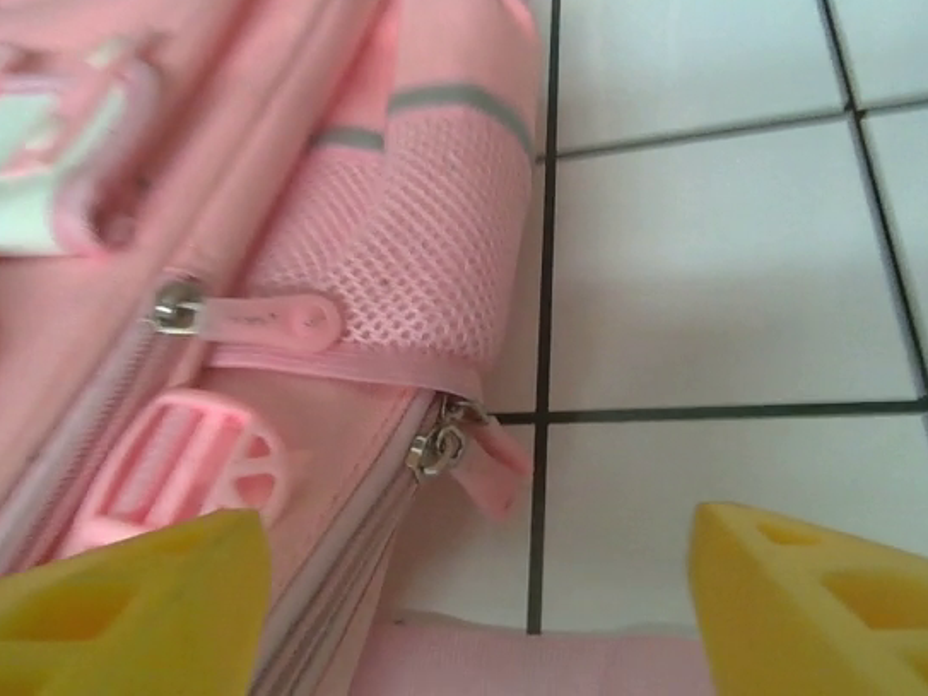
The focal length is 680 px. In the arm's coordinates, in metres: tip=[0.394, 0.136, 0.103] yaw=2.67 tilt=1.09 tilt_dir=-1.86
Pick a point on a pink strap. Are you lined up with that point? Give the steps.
Pink strap: pixel (412, 660)
Going straight down, the gripper lands at: (599, 630)
Offset right in the image ≈ -0.050 m
Offset up in the image ≈ -0.005 m
Image right, in the arm's axes = (cos(yaw), sin(yaw)) = (cos(2.67), sin(2.67)) = (-0.891, 0.454)
Image up, in the arm's axes = (-sin(yaw), cos(yaw)) = (-0.454, -0.891)
Move = offset right * image right + offset up * image up = -0.050 * (-0.891, 0.454) + (-0.005) * (-0.454, -0.891) = (0.047, -0.018) m
Goal = tip + move = (0.394, 0.136) + (0.047, -0.018) = (0.441, 0.118) m
Distance to move = sqrt(0.047^2 + (-0.018)^2) = 0.050 m
Lined up (within 0.02 m)? 0.050 >= 0.02, so no
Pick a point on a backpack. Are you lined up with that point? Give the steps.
Backpack: pixel (226, 130)
Going straight down, the gripper lands at: (599, 630)
Offset right in the image ≈ -0.071 m
Offset up in the image ≈ 0.114 m
Image right, in the arm's axes = (cos(yaw), sin(yaw)) = (cos(2.67), sin(2.67)) = (-0.891, 0.454)
Image up, in the arm's axes = (-sin(yaw), cos(yaw)) = (-0.454, -0.891)
Move = offset right * image right + offset up * image up = -0.071 * (-0.891, 0.454) + 0.114 * (-0.454, -0.891) = (0.012, -0.134) m
Goal = tip + move = (0.394, 0.136) + (0.012, -0.134) = (0.406, 0.002) m
Distance to move = sqrt(0.012^2 + (-0.134)^2) = 0.135 m
Lined up (within 0.02 m)? 0.135 >= 0.02, so no
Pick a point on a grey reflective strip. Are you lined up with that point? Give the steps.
Grey reflective strip: pixel (457, 93)
Going straight down, the gripper lands at: (599, 630)
Offset right in the image ≈ -0.010 m
Offset up in the image ≈ 0.121 m
Image right, in the arm's axes = (cos(yaw), sin(yaw)) = (cos(2.67), sin(2.67)) = (-0.891, 0.454)
Image up, in the arm's axes = (-sin(yaw), cos(yaw)) = (-0.454, -0.891)
Move = offset right * image right + offset up * image up = -0.010 * (-0.891, 0.454) + 0.121 * (-0.454, -0.891) = (-0.046, -0.112) m
Goal = tip + move = (0.394, 0.136) + (-0.046, -0.112) = (0.348, 0.024) m
Distance to move = sqrt((-0.046)^2 + (-0.112)^2) = 0.121 m
Lined up (within 0.02 m)? 0.121 >= 0.02, so no
